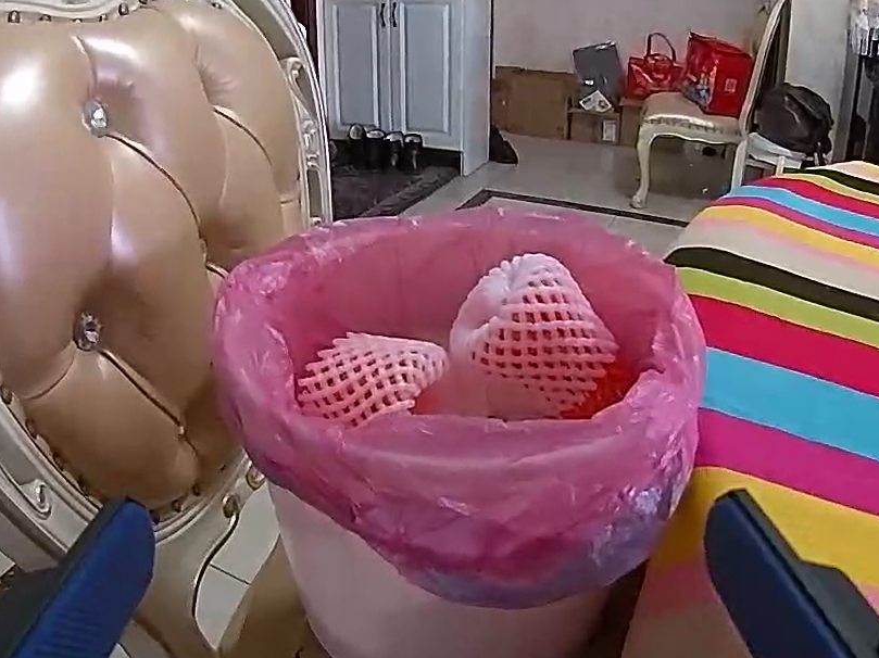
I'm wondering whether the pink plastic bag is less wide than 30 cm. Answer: Yes.
